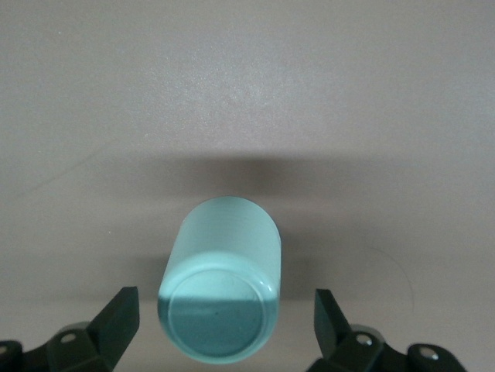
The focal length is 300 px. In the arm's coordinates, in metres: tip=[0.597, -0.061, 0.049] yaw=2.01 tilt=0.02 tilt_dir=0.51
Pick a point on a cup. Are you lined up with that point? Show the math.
Cup: pixel (223, 301)
Spot straight below the gripper: (229, 296)
Offset right in the picture ≈ -0.002 m
Offset up in the picture ≈ 0.011 m
Picture right, in the arm's axes = (cos(yaw), sin(yaw)) = (cos(2.01), sin(2.01)) = (-0.425, 0.905)
Picture up, in the arm's axes = (-sin(yaw), cos(yaw)) = (-0.905, -0.425)
Move = offset right × picture right + offset up × picture up = -0.002 × (-0.425, 0.905) + 0.011 × (-0.905, -0.425) = (-0.009, -0.006) m
New position = tip + move = (0.597, -0.061) + (-0.009, -0.006) = (0.588, -0.067) m
Distance to move = √((-0.009)² + (-0.006)²) = 0.011 m
Lined up (within 0.02 m)? 0.011 < 0.02, so yes
